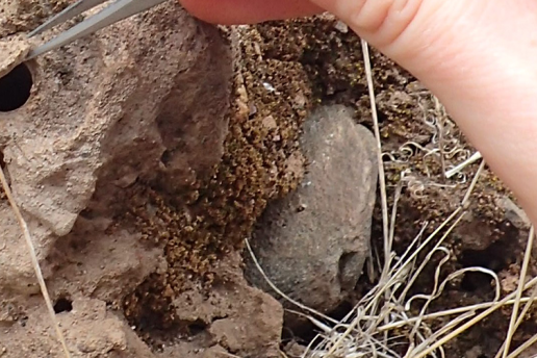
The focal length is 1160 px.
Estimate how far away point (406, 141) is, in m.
0.181
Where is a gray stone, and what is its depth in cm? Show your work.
Pixel: (321, 216)
Edges: (289, 323), (350, 112)
Apparent size = √((350 - 289)² + (323 - 112)²) = 220 px
Actual size ≈ 3.2 cm
Distance = focal length × actual size / apparent size = 1160 × 3.2 / 220 = 16.9 cm
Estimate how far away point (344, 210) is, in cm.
16.9
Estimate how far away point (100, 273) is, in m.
0.145
